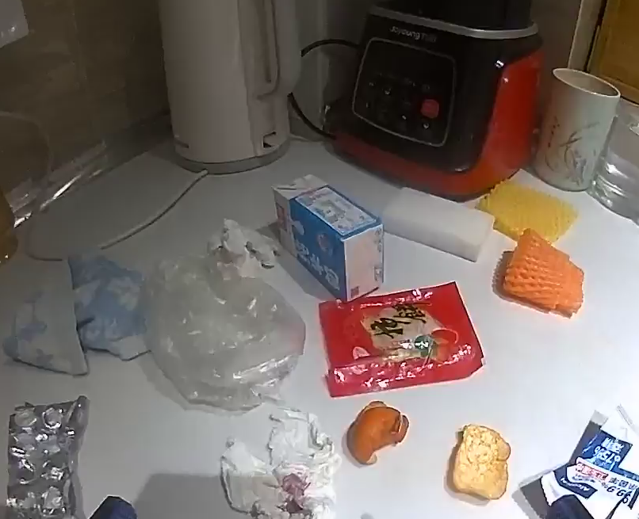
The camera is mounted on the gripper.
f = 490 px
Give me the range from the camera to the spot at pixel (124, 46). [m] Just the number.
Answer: 0.566
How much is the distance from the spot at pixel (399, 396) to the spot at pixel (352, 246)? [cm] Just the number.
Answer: 11.5
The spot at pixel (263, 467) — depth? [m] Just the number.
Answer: 0.289
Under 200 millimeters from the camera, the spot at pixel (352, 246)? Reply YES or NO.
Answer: NO
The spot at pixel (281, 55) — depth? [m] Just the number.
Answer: 0.459
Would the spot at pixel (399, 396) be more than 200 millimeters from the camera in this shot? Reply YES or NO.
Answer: YES
